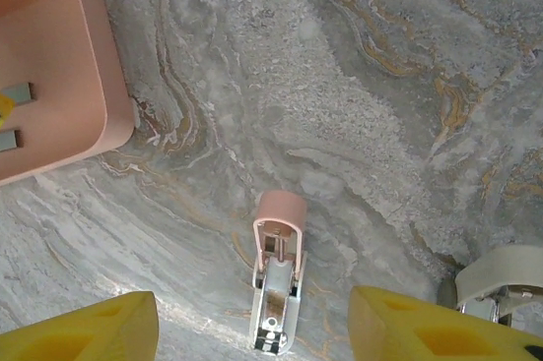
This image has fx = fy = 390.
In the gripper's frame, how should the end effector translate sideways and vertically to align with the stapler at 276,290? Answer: You'd move 0.015 metres to the right and 0.083 metres down.
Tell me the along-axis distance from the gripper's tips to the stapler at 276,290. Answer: The stapler at 276,290: 0.092 metres.
